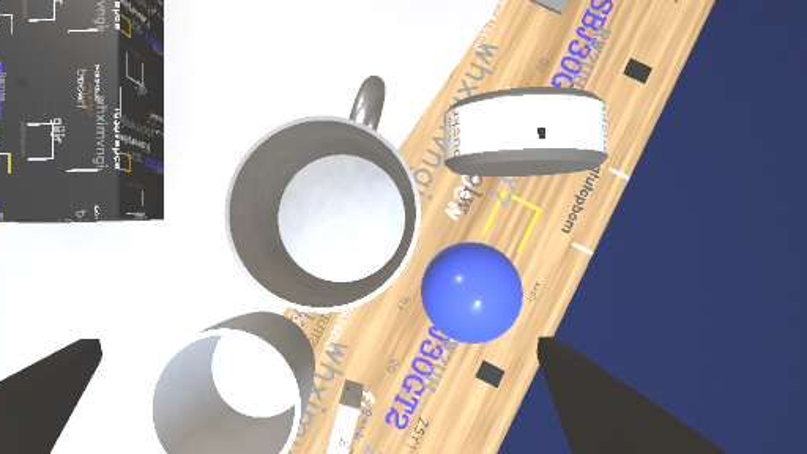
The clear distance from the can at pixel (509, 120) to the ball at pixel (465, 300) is 4.0 centimeters.
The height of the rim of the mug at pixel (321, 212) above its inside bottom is 9.5 centimeters.
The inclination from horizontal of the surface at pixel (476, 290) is 9 degrees.
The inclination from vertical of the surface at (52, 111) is 90 degrees.
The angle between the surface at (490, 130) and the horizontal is 35 degrees.
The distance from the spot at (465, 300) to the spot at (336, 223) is 9.8 centimeters.
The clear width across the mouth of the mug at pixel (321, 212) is 8.3 centimeters.
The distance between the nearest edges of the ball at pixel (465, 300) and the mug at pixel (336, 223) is 1.6 centimeters.
